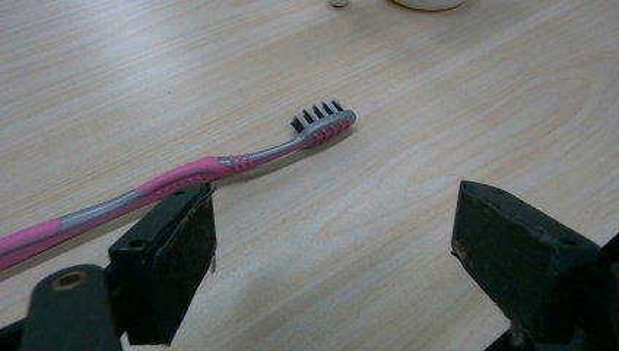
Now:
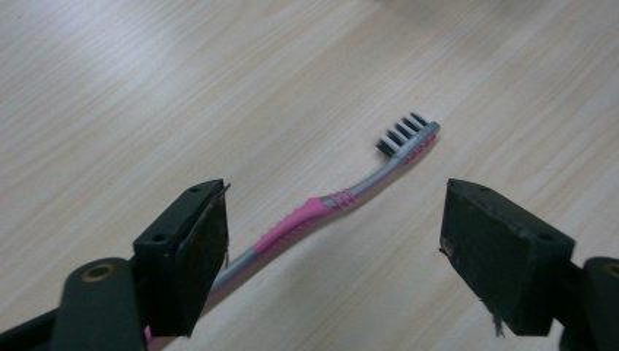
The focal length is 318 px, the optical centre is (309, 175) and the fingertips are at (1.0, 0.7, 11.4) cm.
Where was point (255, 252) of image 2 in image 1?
[137, 194]
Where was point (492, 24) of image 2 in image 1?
[433, 46]
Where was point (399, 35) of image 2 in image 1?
[347, 41]
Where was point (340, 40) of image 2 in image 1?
[293, 35]
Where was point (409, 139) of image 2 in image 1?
[320, 119]
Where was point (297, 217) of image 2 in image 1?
[188, 169]
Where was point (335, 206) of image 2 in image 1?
[230, 167]
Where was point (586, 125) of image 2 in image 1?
[496, 142]
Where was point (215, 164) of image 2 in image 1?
[138, 116]
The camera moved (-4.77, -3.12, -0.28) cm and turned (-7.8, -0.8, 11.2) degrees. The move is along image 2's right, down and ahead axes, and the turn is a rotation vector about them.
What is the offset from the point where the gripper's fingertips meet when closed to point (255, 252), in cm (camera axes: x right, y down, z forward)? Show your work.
In image 1: (137, 194)
Lens distortion: small
Without the rotation = (137, 194) rotated by (7.8, 0.8, -11.2) degrees = (146, 183)
Parallax in x = 146 - 255 = -109 px
Pixels from centre = 146 - 309 = -163 px
Depth = (focal length * move right - pixels from centre * move ahead) / parallax = (318 * (-4.77) - (-163) * (-0.28)) / (-109) = (-1516.86 - 45.64) / (-109) = -1562.5 / (-109) = 14.3 cm
Right of the camera = (x - centre x) * depth / focal length = (255 - 309) * 14.3 / 318 = -2.4 cm
Down from the camera = (y - centre y) * depth / focal length = (252 - 175) * 14.3 / 318 = 3.5 cm
Offset = (right, down, depth) - fingertips = (-2.4, 3.5, 14.3) - (1.0, 0.7, 11.4) = (-3.4, 2.8, 2.9) cm
Between the fingers? no
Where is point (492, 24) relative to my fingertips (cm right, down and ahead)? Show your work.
In image 1: (433, 46)
Lens distortion: small
Without the rotation = (433, 46) rotated by (7.8, 0.8, -11.2) degrees = (413, -33)
Parallax in x = 413 - 492 = -79 px
Pixels from centre = 413 - 309 = 104 px
Depth = (focal length * move right - pixels from centre * move ahead) / parallax = (318 * (-4.77) - 104 * (-0.28)) / (-79) = (-1516.86 - (-29.12)) / (-79) = -1487.74 / (-79) = 18.8 cm
Right of the camera ≈ 10.9 cm
Down from the camera ≈ -9.1 cm
Offset = (right, down, depth) - fingertips = (10.9, -9.1, 18.8) - (1.0, 0.7, 11.4) = (9.9, -9.8, 7.4) cm
Between the fingers? no
